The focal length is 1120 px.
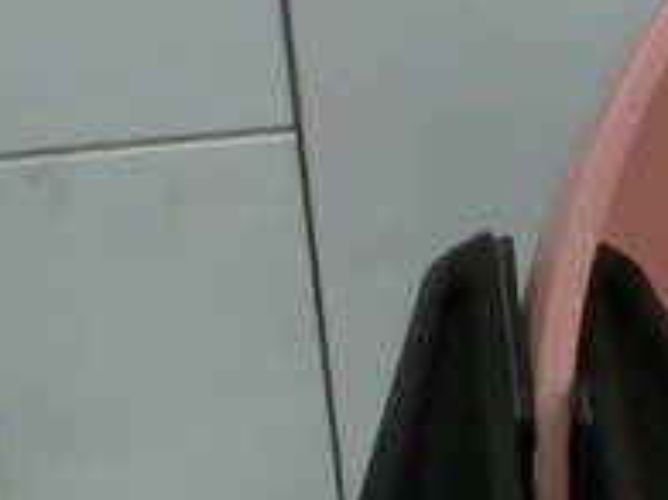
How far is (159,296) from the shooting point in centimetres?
42.6

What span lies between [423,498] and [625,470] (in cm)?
1.6

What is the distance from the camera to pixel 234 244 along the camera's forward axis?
0.416 metres

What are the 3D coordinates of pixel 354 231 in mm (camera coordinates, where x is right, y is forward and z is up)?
(9, 417, 6)

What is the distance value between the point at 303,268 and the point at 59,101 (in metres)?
0.103

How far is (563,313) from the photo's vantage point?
0.322 ft

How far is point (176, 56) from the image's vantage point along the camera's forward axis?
14.80 inches

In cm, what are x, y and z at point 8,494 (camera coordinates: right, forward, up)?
(-13.3, 47.9, -10.2)

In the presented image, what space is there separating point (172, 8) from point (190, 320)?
12.1cm

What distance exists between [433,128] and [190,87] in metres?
0.083

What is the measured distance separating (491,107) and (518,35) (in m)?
0.027

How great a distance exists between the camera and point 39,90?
38.1cm

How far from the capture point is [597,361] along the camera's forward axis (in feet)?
0.317

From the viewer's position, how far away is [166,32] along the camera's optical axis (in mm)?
371

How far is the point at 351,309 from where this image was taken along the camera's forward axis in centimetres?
43.7

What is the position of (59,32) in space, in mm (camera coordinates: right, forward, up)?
(-83, 370, 67)

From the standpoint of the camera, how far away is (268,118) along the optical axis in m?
0.390
